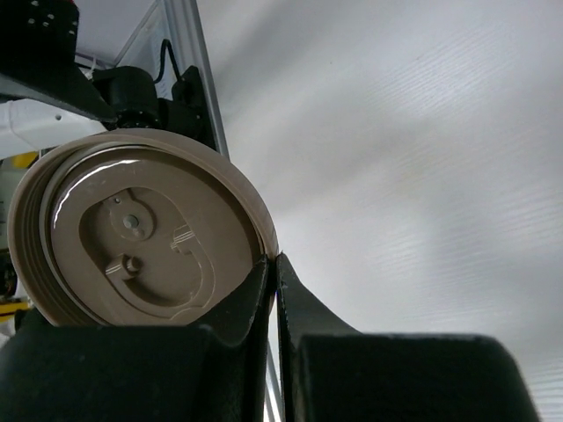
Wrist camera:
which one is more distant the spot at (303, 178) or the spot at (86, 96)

It would be the spot at (303, 178).

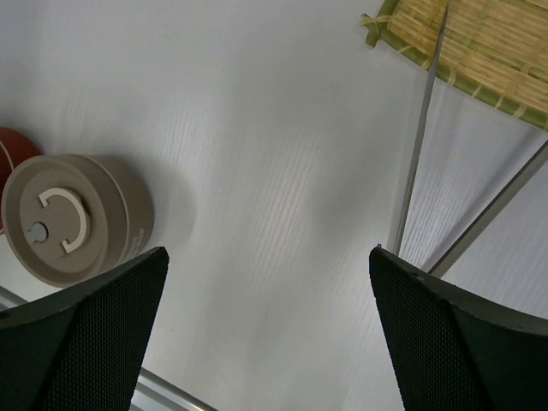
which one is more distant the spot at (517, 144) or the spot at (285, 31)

It would be the spot at (285, 31).

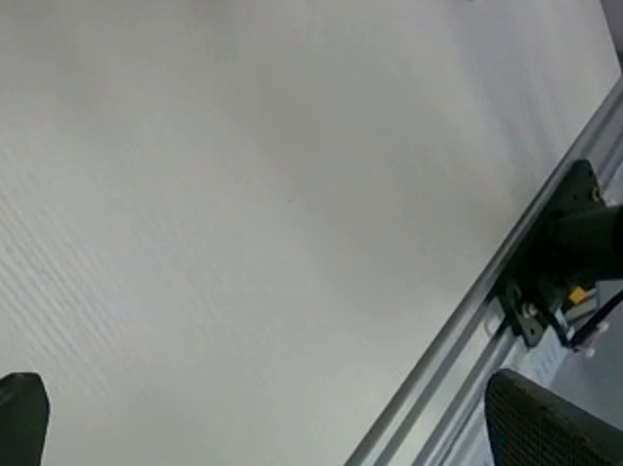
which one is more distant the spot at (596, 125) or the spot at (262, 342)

It would be the spot at (596, 125).

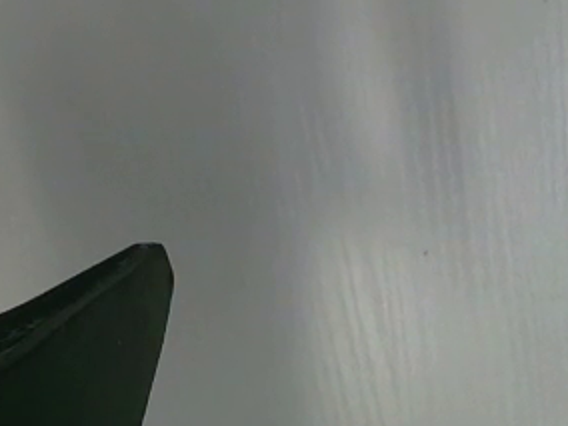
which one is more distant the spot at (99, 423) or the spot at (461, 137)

It would be the spot at (461, 137).

